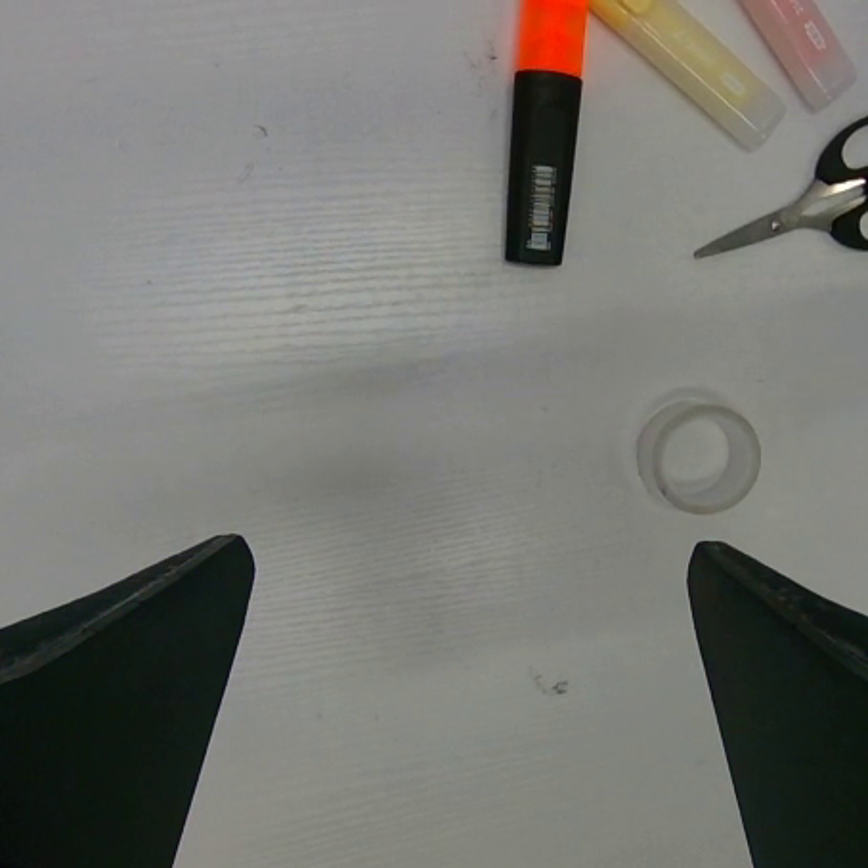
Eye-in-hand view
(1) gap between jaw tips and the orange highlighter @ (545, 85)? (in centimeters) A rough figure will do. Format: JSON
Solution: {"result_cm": 22}
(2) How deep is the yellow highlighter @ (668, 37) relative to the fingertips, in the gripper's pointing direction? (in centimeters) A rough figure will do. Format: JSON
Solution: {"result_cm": 25}
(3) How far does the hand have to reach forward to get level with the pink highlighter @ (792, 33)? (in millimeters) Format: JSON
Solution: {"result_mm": 260}
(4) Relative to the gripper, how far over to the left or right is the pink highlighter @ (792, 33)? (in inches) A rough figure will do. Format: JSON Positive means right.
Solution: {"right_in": 5}
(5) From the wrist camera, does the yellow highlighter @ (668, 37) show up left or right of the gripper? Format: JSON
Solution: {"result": "right"}
